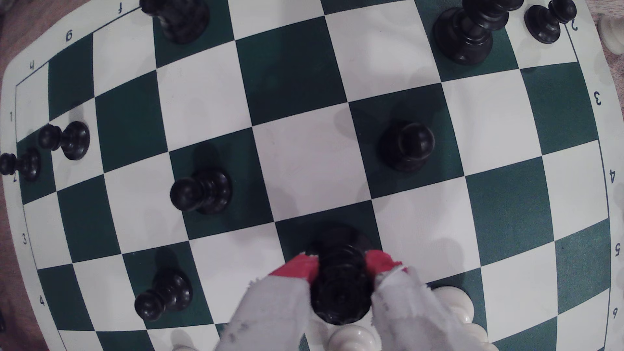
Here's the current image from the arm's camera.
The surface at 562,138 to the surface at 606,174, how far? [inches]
about 1.3 inches

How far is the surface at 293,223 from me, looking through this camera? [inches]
about 5.9 inches

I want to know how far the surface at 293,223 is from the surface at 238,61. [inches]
about 2.6 inches

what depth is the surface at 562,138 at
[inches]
about 5.6 inches

